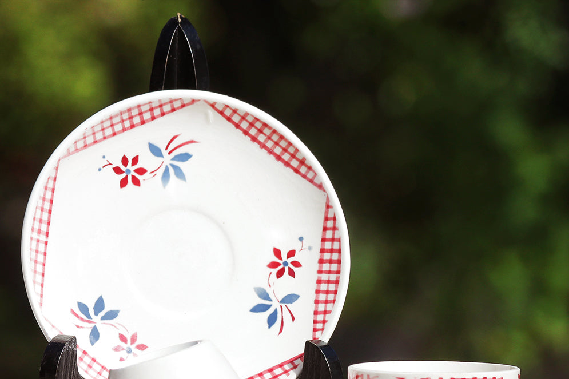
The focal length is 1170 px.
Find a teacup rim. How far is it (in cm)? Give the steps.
Location: (430, 368)
Opposite edges: (347, 368), (518, 368)
Apparent size = 518 - 347 = 171 px
Physical size ~ 7.9 cm
Depth = focal length * physical size / apparent size = 1170 * 7.9 / 171 = 54.1 cm
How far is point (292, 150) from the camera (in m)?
0.621
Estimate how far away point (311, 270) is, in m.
0.619
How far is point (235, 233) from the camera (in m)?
0.629
